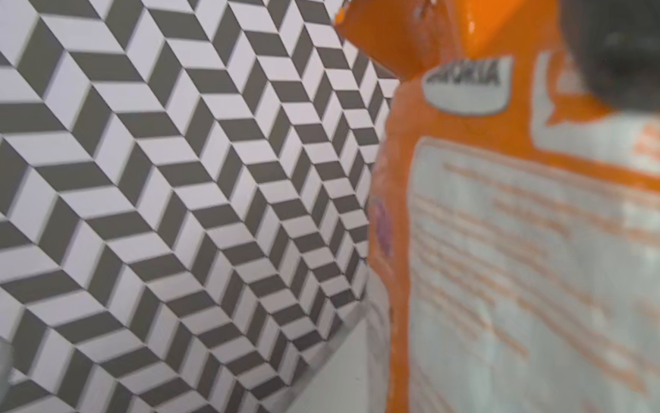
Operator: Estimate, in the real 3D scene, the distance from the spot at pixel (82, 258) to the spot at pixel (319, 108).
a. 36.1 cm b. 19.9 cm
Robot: b.
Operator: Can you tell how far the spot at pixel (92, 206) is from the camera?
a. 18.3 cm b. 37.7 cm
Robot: b.
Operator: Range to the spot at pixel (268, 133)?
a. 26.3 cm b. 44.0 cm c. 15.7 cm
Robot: b.
